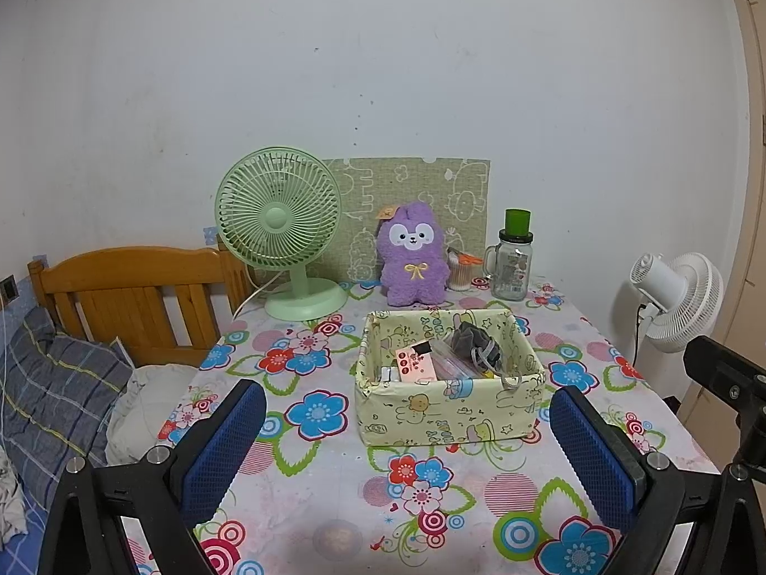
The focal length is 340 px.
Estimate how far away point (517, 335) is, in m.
0.40
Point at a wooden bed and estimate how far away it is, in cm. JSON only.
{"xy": [130, 296], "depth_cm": 73.1}
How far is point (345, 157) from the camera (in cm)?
69.7
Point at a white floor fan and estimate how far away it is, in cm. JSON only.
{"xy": [675, 294], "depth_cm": 67.9}
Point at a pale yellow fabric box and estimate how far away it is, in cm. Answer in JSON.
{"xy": [447, 411], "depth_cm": 32.9}
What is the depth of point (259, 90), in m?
0.61
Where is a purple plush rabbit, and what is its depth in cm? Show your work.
Position in the image: (415, 255)
Endpoints: (381, 258), (444, 251)
Size in pixels = sqrt((444 - 381)^2 + (258 - 251)^2) = 63 px
Physical size ≈ 12.9 cm
Depth = focal length * physical size / size in pixels = 340 * 12.9 / 63 = 69.6 cm
